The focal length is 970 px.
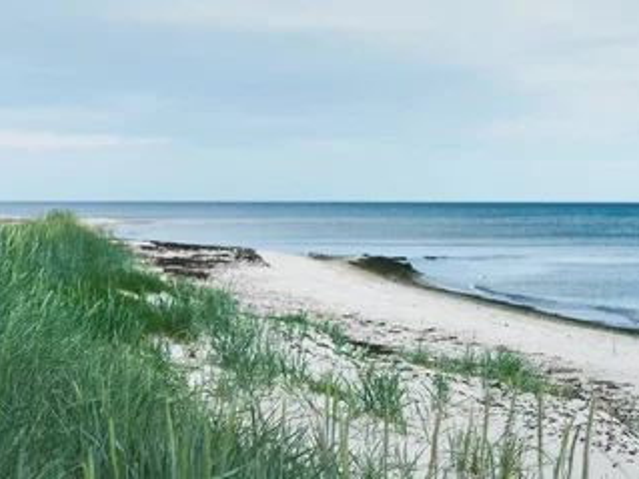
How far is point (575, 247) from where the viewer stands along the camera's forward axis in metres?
50.4

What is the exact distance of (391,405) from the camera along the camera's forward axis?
5.79 m

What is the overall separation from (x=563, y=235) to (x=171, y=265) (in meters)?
48.4

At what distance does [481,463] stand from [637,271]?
3035 centimetres

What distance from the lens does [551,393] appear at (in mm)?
8211

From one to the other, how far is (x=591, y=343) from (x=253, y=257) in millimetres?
15499

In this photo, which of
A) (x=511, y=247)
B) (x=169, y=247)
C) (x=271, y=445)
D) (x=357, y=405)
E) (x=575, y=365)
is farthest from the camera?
(x=511, y=247)

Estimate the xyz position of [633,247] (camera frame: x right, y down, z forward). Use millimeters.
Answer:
(16624, 425, 50587)

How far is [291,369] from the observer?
6582 millimetres

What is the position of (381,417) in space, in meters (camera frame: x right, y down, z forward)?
(0.37, 1.07, 5.78)

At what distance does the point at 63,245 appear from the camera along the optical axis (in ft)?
41.1

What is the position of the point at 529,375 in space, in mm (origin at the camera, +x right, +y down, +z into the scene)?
(1814, 1175, 8288)

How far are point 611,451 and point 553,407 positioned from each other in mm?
1240

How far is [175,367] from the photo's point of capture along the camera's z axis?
6334 mm

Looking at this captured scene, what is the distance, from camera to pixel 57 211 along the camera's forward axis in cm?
2057

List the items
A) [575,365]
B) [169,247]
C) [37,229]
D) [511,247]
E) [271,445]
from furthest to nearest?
[511,247], [169,247], [37,229], [575,365], [271,445]

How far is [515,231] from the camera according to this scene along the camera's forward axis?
7484cm

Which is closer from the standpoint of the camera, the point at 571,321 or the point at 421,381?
the point at 421,381

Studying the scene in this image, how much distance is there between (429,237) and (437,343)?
50.5m

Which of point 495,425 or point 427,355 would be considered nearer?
point 495,425

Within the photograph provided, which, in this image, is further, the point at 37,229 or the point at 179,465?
the point at 37,229

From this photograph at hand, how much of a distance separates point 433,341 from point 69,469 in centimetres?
926

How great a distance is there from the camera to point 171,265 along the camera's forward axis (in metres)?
23.8
